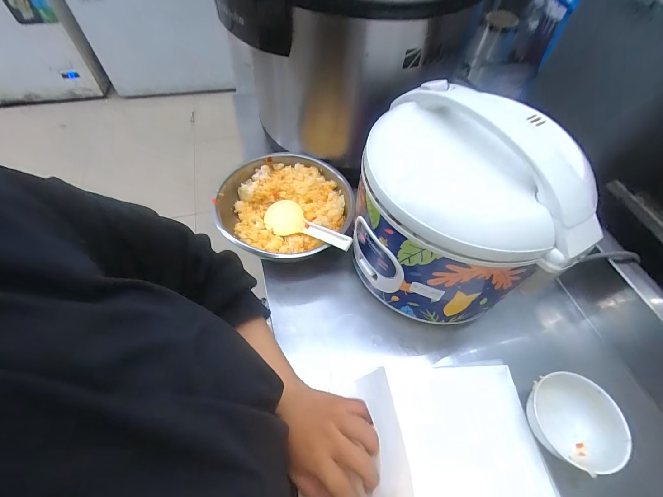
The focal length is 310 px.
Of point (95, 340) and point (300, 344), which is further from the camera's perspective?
point (300, 344)

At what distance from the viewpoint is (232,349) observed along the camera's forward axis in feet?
0.774

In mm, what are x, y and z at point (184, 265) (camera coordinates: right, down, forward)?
(-143, 17, 299)

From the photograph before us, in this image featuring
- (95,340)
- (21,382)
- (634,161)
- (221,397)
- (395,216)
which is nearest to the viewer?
(21,382)

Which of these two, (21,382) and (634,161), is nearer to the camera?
(21,382)

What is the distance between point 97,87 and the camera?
6.668ft

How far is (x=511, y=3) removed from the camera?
822 millimetres

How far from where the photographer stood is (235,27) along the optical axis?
0.376 meters

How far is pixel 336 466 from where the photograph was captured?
0.936 ft

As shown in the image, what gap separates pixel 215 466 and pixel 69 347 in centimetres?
10.4

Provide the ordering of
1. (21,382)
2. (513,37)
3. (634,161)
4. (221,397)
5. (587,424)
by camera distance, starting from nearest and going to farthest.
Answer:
(21,382) < (221,397) < (587,424) < (634,161) < (513,37)

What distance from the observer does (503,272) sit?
307mm

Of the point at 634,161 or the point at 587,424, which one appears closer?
the point at 587,424

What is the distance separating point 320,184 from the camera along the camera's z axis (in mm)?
538

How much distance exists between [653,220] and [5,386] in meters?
0.676

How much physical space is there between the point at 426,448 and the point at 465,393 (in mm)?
87

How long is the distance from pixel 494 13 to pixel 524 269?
34.90 inches

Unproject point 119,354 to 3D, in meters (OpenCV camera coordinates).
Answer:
(-0.119, 0.060, 0.172)

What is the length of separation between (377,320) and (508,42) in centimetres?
94.4

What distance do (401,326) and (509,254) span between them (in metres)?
0.219

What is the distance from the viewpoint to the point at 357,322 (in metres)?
0.465

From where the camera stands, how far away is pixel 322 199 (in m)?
0.529

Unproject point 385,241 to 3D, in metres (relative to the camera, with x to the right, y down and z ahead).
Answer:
(0.062, -0.008, 0.346)
